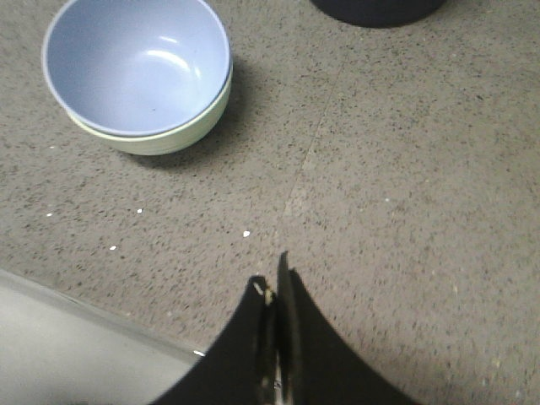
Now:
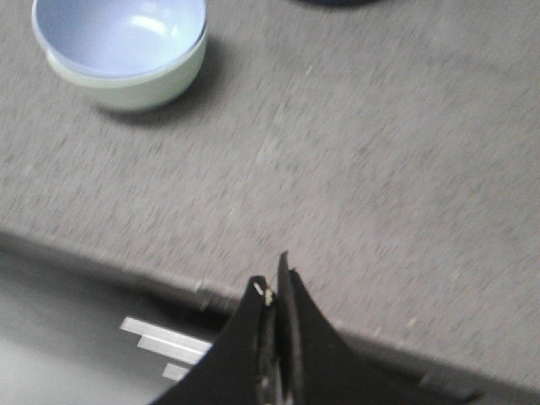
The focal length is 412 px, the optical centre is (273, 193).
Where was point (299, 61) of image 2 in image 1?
[333, 92]
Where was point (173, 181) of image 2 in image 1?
[196, 235]
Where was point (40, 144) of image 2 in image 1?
[61, 186]
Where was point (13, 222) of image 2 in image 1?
[35, 276]
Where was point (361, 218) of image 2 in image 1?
[395, 289]
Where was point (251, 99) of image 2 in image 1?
[279, 138]
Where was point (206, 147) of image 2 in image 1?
[231, 195]
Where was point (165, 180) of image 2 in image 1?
[188, 234]
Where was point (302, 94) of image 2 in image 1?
[334, 134]
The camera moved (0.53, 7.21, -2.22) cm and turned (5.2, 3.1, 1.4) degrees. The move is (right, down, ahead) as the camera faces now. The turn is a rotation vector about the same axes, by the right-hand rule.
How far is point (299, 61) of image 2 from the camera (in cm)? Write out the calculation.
In image 1: (333, 92)
Lens distortion: small
Without the rotation = (333, 92) rotated by (-5.2, -3.1, -1.4) degrees = (308, 130)
Shift in y = 130 − 61 = 69 px
Pixels from centre = 130 − 193 = -63 px
Depth = (focal length × move down − pixels from centre × move ahead) ÷ shift = (412 × 7.21 − (-63) × (-2.22)) ÷ 69 = (2970.52 − 139.86) ÷ 69 = 2830.66 ÷ 69 = 41.0 cm
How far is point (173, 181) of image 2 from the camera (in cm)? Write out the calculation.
In image 1: (196, 235)
Lens distortion: small
Without the rotation = (196, 235) rotated by (-5.2, -3.1, -1.4) degrees = (173, 276)
Shift in y = 276 − 181 = 95 px
Pixels from centre = 276 − 193 = 83 px
Depth = (focal length × move down − pixels from centre × move ahead) ÷ shift = (412 × 7.21 − 83 × (-2.22)) ÷ 95 = (2970.52 − (-184.26)) ÷ 95 = 3154.78 ÷ 95 = 33.2 cm
